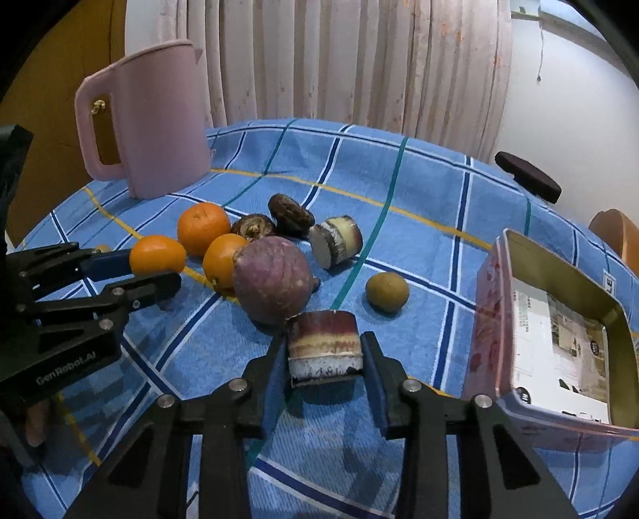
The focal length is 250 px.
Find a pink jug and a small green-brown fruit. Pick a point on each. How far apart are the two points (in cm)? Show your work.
Pink jug: at (147, 127), depth ≈ 20.0 cm
Small green-brown fruit: at (387, 292), depth ≈ 14.8 cm
Gap in the image plane ≈ 31.6 cm
Depth gap = 20.0 - 14.8 = 5.2 cm
Total distance = √(gap in the image plane² + depth gap²) = √(31.6² + 5.2²) = 32.0 cm
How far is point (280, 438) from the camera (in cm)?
10.0
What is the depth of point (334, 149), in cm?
25.9
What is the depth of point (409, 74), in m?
0.894
